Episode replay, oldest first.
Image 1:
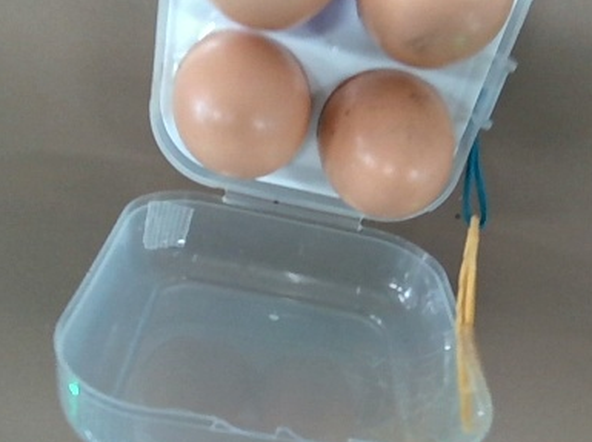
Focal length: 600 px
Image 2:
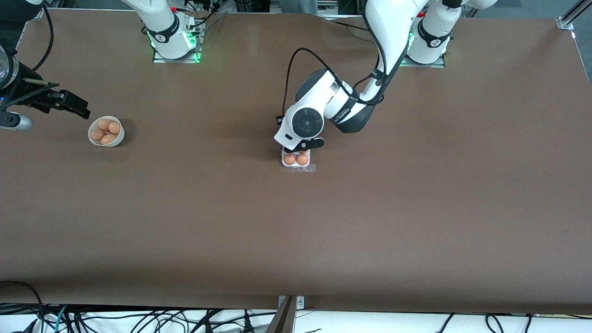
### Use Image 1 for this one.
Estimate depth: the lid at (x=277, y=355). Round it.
8 inches

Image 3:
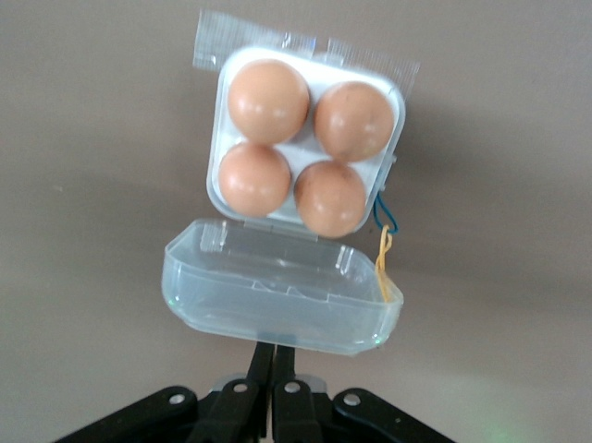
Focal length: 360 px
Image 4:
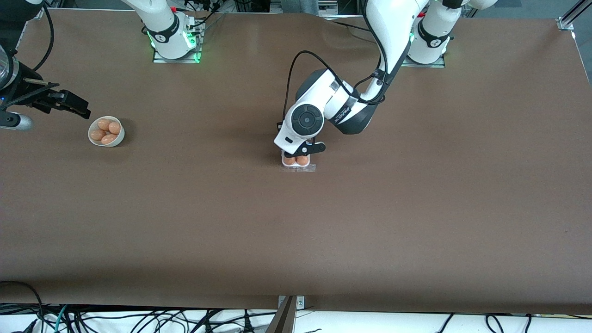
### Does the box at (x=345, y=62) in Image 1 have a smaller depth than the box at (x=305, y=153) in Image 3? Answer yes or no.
yes

